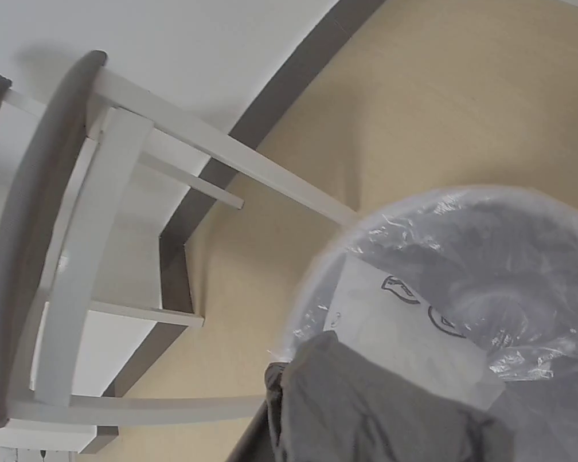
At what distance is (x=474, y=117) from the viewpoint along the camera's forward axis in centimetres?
38.8

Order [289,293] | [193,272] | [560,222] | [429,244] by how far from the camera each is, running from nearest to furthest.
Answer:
[560,222] → [429,244] → [289,293] → [193,272]

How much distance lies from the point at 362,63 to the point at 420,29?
0.146 m

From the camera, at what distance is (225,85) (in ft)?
2.197

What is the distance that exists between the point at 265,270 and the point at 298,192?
0.273 meters

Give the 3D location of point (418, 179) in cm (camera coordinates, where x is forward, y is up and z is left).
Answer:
(43.4, 8.1, -20.0)

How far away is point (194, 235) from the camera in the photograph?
0.928 m

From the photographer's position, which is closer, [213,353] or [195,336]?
[213,353]

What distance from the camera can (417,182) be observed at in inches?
17.07

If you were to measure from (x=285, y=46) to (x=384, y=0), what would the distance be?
11.28 inches

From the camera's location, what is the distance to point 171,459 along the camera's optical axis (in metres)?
0.693

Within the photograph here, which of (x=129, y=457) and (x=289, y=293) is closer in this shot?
(x=289, y=293)

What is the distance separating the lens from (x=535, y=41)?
0.332 meters

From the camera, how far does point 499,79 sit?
14.49 inches

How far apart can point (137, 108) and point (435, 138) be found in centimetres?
41.5

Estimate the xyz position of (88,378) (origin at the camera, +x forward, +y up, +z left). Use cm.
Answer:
(85.7, -50.9, 70.6)

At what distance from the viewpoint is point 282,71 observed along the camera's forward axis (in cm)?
68.4

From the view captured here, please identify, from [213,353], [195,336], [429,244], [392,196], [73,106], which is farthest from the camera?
[195,336]

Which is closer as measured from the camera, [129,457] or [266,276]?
[266,276]

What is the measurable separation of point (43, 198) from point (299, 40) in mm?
657

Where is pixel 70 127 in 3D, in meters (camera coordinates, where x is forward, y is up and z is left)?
(0.205, 0.085, 0.179)

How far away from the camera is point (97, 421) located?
0.855 feet

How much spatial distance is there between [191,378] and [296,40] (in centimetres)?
89.4
